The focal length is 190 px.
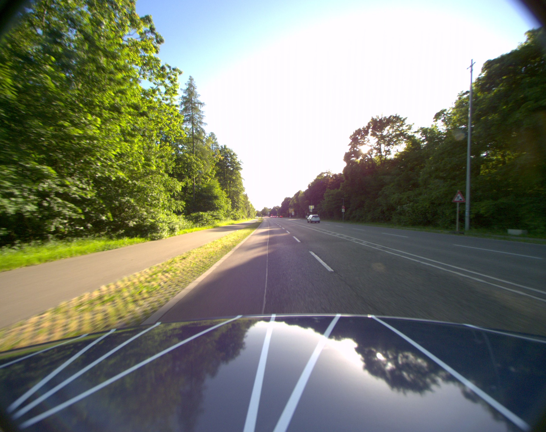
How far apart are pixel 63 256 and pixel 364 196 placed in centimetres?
3918

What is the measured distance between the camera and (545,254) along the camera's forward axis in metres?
7.09

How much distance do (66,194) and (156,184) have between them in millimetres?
6932

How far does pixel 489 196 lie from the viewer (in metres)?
15.8

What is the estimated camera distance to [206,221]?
24.2m

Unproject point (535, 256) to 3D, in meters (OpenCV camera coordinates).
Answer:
(9.36, 1.37, 6.87)

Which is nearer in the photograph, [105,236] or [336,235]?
[105,236]

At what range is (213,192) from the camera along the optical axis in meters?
30.9

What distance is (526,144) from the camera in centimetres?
1208

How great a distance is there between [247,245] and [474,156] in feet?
78.0

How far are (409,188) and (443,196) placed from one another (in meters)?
9.17

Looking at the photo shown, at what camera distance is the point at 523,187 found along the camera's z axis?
1373 cm

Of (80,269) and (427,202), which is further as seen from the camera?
(427,202)

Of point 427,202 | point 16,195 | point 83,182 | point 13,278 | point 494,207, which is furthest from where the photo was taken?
point 427,202

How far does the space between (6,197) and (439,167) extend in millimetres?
31928

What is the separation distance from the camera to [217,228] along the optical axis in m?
26.3

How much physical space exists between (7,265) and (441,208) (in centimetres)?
2793

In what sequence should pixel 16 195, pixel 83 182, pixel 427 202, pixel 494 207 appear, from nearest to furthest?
pixel 16 195 → pixel 83 182 → pixel 494 207 → pixel 427 202

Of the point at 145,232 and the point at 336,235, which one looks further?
the point at 336,235

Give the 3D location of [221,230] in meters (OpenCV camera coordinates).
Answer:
(-6.32, 1.43, 22.90)

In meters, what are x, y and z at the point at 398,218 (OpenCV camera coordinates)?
(16.19, 0.04, 25.04)

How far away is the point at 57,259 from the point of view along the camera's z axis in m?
7.06

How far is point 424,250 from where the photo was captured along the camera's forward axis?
8453 millimetres
